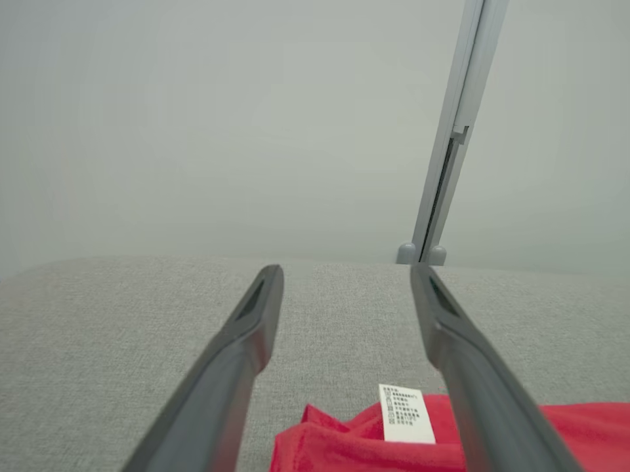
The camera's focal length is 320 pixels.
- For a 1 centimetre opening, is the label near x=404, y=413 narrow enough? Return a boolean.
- false
